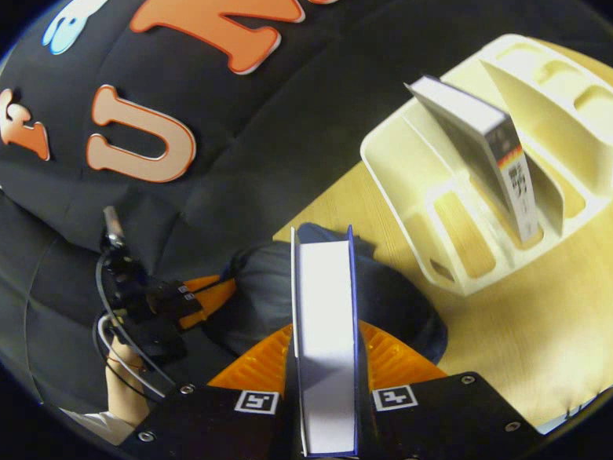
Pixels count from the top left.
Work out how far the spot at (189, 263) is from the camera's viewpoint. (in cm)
70.0 centimeters
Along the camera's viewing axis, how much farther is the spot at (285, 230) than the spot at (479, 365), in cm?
48.2 centimeters
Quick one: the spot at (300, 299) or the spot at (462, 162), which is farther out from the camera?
the spot at (462, 162)
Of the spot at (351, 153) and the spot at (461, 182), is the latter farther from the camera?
no
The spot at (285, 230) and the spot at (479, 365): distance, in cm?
61.5 centimeters
